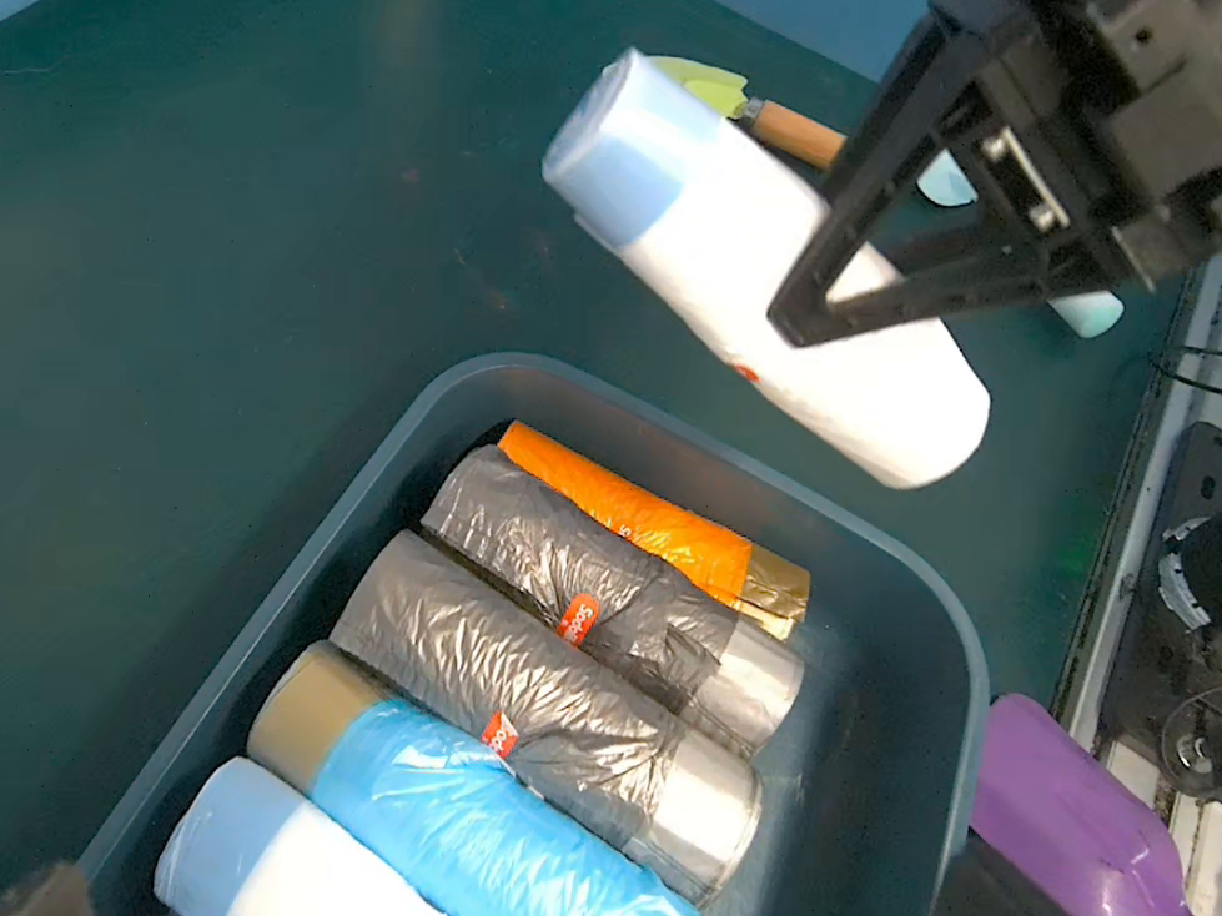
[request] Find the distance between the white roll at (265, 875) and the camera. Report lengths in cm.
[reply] 25.2cm
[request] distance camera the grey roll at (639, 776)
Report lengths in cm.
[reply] 27.1cm
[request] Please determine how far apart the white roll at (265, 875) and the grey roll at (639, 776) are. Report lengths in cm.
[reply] 11.8cm
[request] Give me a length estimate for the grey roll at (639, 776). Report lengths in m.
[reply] 0.148m
